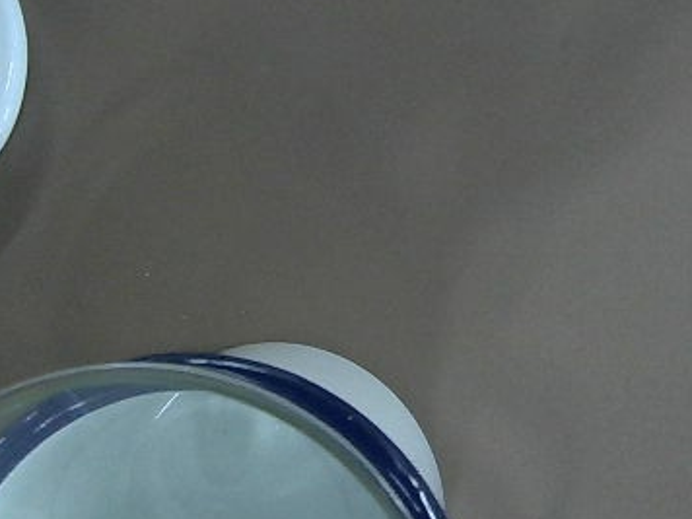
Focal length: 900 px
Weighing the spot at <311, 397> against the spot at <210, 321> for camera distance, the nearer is the spot at <311, 397>.
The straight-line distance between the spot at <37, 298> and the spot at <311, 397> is 13 centimeters.
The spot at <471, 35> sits 27 centimeters from the camera.
